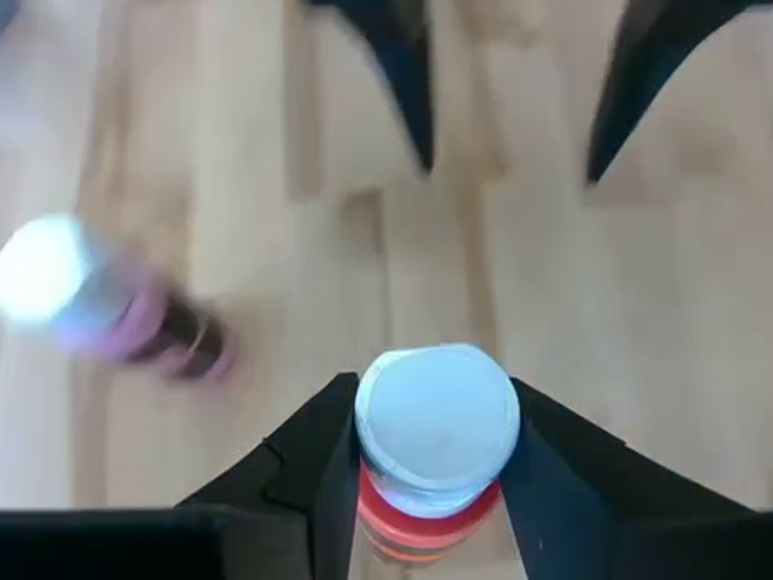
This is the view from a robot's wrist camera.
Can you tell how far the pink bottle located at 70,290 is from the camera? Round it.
From the lens, the pink bottle located at 70,290 is about 13 cm away.
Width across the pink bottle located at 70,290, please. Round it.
The real width of the pink bottle located at 70,290 is roughly 3 cm.
